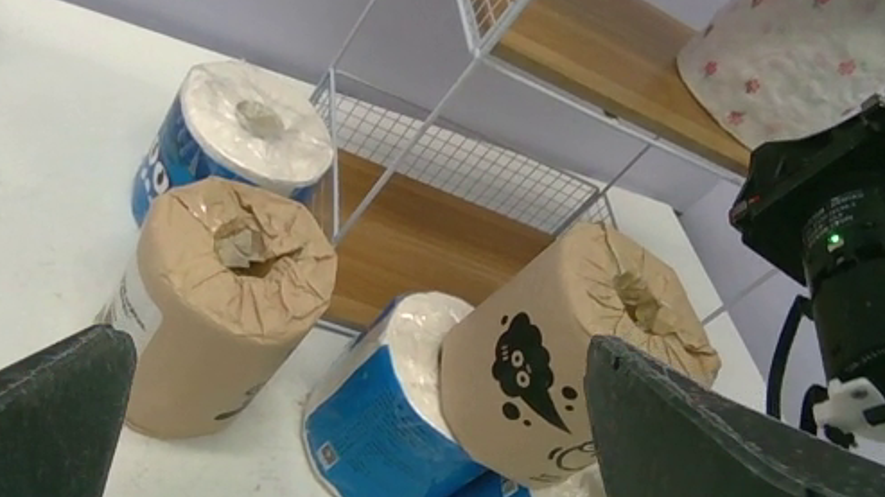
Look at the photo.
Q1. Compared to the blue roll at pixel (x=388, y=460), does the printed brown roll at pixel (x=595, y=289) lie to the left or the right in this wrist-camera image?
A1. Right.

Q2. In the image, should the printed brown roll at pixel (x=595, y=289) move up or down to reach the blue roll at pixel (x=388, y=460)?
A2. Down.

